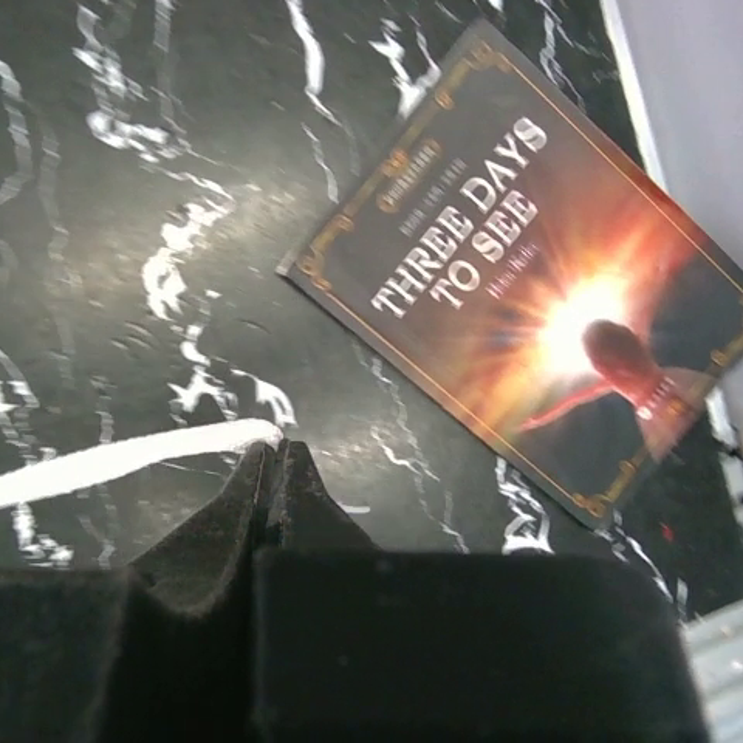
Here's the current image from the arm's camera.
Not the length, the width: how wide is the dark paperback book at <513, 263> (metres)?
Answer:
0.144 metres
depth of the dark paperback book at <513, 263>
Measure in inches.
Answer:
12.6 inches
